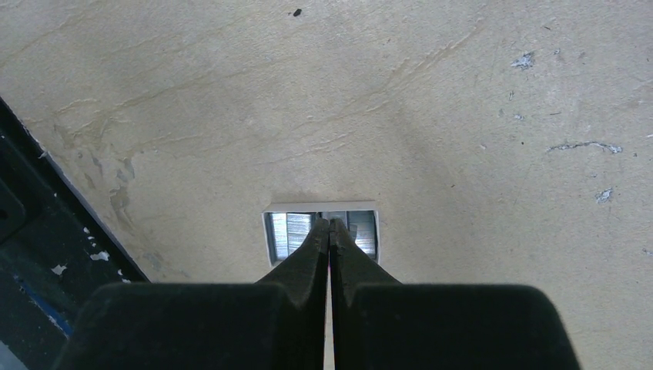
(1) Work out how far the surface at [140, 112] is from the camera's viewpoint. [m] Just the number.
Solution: 0.167
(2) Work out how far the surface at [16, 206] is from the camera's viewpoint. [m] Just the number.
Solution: 0.181
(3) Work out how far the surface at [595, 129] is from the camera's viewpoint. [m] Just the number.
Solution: 0.141
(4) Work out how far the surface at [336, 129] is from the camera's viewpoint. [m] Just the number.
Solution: 0.156
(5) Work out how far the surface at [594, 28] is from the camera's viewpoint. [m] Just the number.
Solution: 0.131
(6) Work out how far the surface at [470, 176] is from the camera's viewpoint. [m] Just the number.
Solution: 0.154
